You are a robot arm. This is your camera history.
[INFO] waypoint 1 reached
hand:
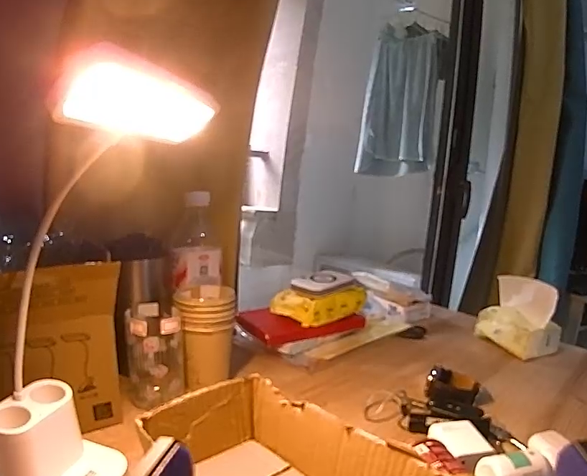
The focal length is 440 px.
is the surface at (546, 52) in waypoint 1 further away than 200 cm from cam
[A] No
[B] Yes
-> A
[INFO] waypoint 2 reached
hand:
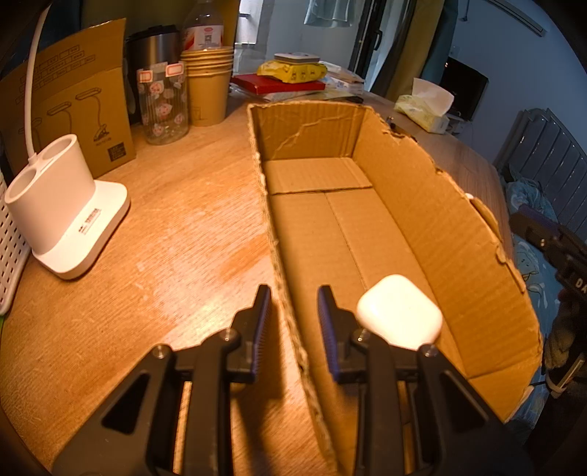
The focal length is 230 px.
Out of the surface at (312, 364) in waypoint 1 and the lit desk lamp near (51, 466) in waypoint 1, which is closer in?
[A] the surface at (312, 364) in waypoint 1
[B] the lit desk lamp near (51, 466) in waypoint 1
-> B
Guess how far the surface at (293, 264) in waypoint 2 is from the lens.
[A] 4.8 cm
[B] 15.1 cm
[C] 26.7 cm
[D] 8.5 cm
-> B
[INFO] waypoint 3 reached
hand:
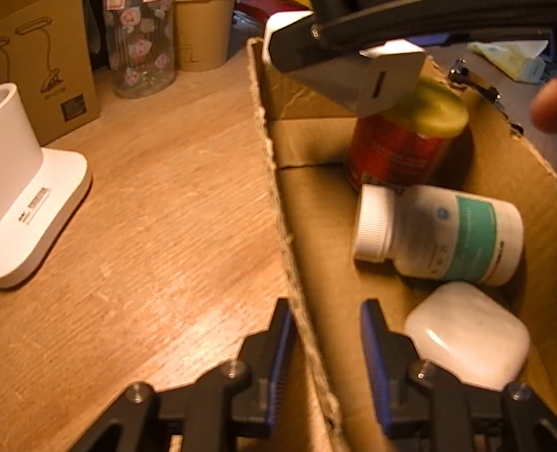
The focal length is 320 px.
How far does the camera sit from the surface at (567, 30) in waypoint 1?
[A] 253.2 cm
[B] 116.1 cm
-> B
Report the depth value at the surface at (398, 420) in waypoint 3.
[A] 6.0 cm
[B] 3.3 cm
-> A
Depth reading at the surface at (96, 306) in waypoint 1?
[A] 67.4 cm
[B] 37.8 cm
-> B
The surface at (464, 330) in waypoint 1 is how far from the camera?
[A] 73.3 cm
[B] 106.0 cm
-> A
